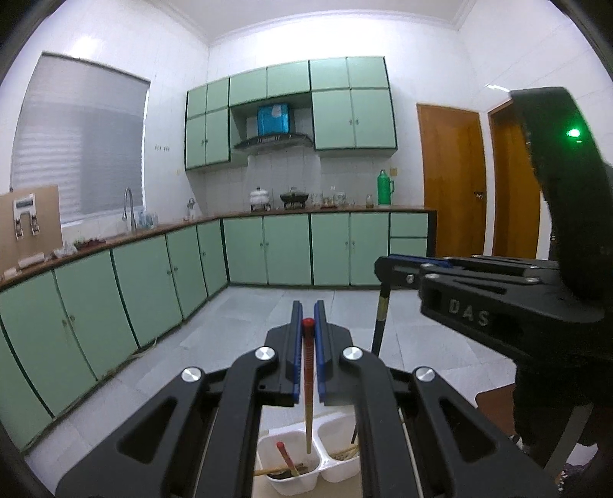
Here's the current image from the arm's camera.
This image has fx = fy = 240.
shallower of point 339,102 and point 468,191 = point 339,102
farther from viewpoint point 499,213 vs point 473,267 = point 499,213
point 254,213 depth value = 2.24 m
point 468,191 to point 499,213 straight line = 0.49 m
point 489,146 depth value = 2.00 m
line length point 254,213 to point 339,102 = 1.37 m
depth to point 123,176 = 1.51 m
